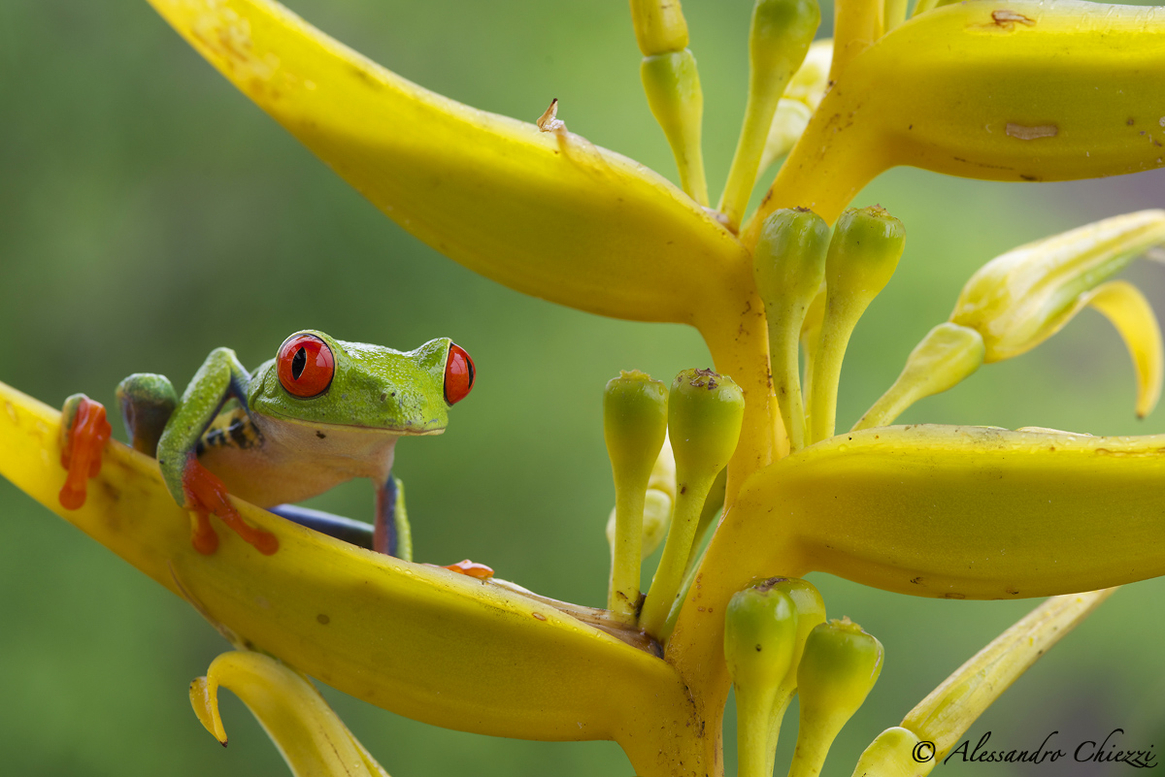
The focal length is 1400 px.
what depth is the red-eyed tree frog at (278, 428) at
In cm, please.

19.6 centimeters.

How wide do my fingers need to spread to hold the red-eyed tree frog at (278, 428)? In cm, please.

Approximately 2.7 centimeters.

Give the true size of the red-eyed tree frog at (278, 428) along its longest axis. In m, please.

I'd say 0.054 meters.

